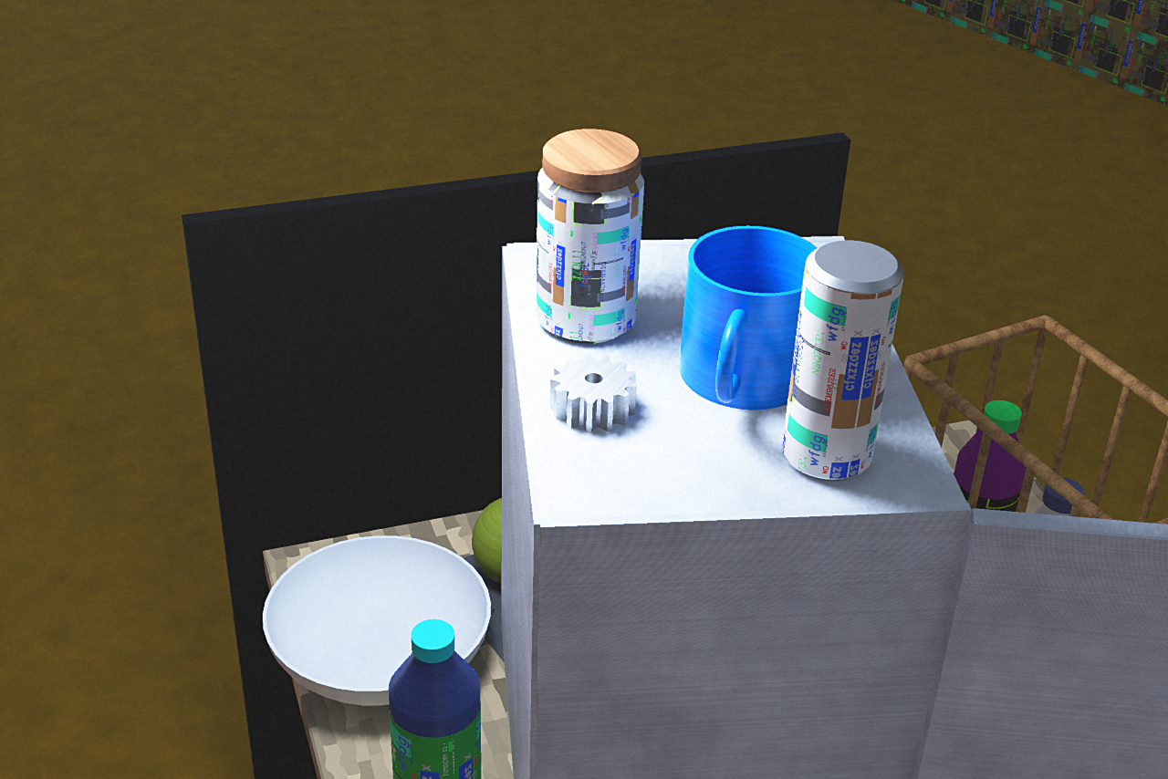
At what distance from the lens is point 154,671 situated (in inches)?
98.97

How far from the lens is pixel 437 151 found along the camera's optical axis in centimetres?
404.1

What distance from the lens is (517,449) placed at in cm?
101.3

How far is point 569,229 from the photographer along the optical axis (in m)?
0.976

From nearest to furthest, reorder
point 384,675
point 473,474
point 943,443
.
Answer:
point 384,675 → point 943,443 → point 473,474

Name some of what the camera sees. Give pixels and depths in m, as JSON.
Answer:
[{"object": "bottle", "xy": [435, 709], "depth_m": 1.096}, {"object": "gear", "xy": [593, 393], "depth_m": 0.945}]

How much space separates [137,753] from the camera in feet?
7.793

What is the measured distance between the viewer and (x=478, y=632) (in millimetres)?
1292

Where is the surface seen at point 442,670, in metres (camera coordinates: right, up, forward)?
(-0.098, -0.194, 1.095)

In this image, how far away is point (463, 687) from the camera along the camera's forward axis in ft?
3.626

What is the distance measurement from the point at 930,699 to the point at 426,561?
508 millimetres

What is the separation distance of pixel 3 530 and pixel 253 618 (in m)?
1.055

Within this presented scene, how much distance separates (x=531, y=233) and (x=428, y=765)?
2.512 feet

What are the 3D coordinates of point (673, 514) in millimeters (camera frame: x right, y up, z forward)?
(50, -70, 887)

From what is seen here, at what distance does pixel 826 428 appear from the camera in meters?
0.892

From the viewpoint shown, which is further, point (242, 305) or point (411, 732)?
point (242, 305)

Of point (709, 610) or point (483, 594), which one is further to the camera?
point (483, 594)

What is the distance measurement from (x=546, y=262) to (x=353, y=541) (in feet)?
1.443
